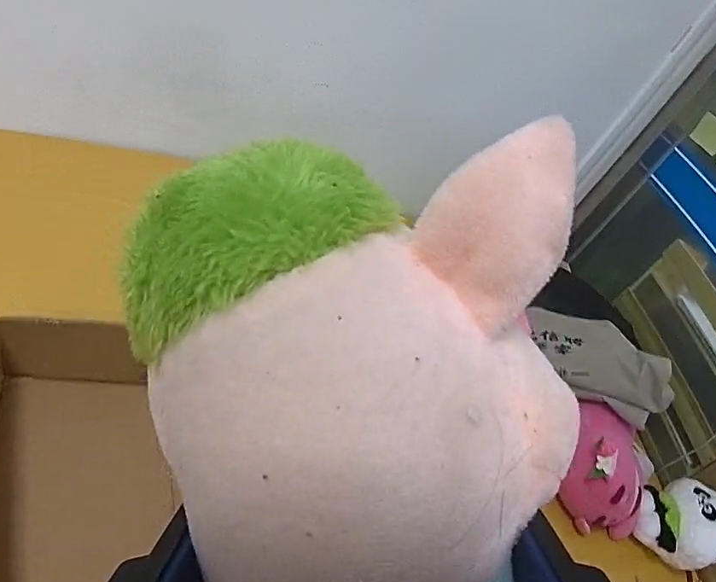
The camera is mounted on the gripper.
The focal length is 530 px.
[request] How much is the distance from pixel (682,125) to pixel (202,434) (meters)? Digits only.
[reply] 1.167
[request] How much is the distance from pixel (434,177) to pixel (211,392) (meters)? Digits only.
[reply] 0.930
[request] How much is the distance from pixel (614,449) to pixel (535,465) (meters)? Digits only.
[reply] 0.637
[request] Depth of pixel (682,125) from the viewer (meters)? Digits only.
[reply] 0.924
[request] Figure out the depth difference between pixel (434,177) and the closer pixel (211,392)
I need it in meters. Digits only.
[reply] 0.885
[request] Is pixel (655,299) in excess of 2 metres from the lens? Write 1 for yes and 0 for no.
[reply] 0
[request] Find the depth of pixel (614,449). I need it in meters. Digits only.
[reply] 0.621
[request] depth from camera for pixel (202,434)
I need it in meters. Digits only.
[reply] 0.082
